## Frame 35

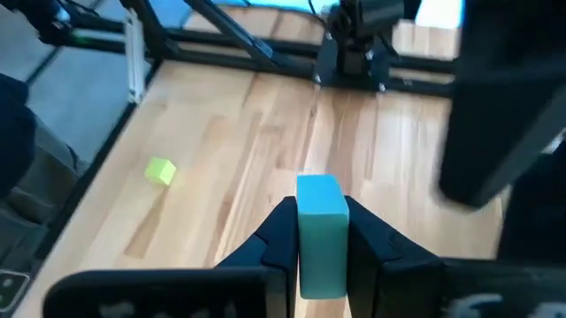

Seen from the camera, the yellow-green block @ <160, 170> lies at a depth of 41.9 cm.
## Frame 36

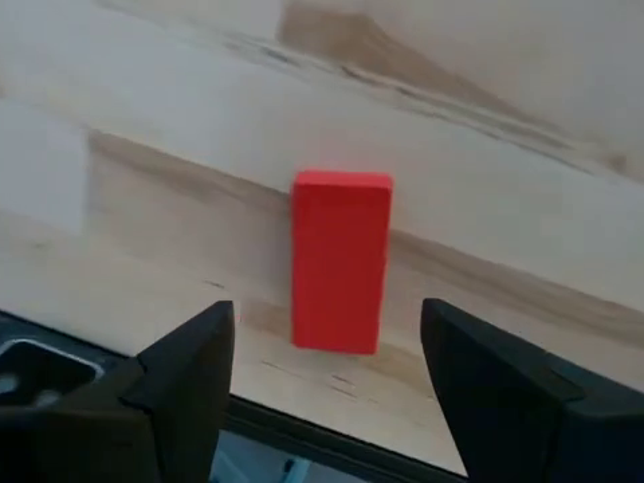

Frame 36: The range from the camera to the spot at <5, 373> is 15.4 cm.
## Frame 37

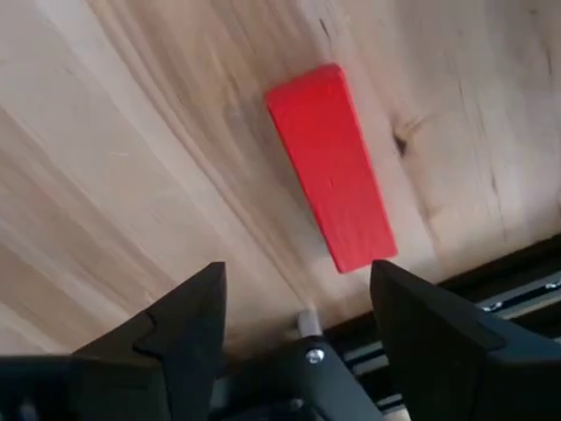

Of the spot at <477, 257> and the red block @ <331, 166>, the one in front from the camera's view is the red block @ <331, 166>.
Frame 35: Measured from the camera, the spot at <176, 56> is 54.8 cm away.
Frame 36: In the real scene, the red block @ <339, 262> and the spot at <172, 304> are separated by 7.4 cm, point to point.
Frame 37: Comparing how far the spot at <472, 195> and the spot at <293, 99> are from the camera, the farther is the spot at <472, 195>.
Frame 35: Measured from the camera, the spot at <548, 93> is 7.1 cm away.
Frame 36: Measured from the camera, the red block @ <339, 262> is 13.6 cm away.
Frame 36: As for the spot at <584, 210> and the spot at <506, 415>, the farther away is the spot at <584, 210>.
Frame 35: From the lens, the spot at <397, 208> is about 39.6 cm away.
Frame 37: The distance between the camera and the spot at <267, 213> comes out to 17.8 cm.
